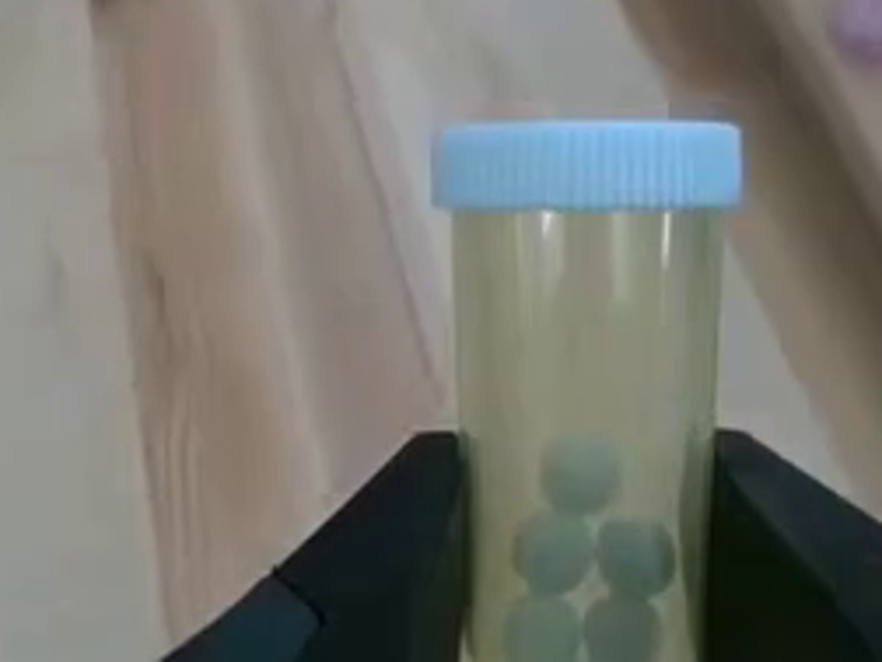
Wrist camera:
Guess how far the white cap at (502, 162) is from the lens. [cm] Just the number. 9.7
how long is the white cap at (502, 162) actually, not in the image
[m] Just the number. 0.027
